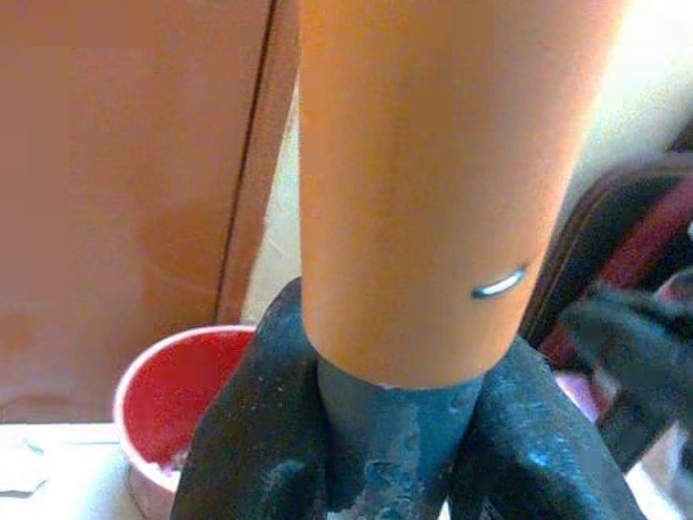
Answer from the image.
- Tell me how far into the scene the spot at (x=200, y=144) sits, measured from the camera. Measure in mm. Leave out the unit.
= 602
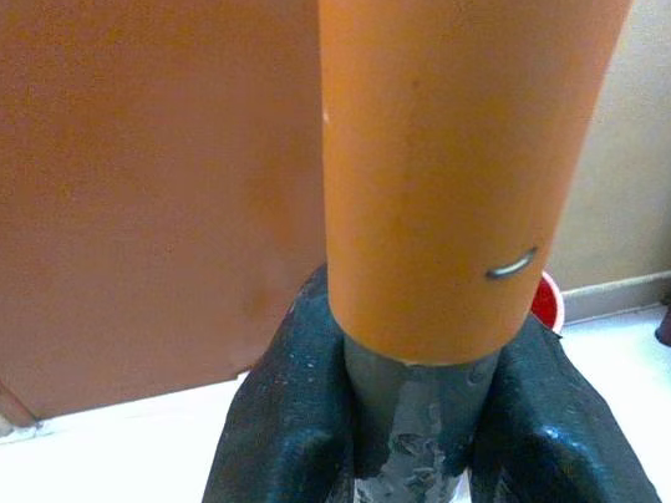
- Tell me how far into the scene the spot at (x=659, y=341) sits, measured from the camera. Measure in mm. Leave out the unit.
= 943
